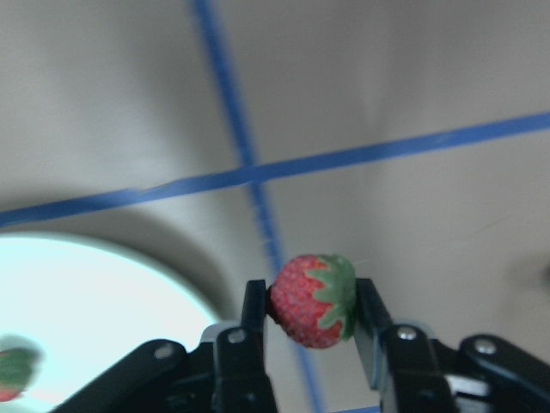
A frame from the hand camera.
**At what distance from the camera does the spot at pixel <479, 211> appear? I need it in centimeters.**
roughly 22.9 centimeters

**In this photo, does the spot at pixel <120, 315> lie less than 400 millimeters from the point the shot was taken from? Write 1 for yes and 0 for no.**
1

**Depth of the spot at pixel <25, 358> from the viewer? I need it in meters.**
roughly 0.254 meters

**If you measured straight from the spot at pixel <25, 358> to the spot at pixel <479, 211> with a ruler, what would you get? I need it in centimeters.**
roughly 29.3 centimeters

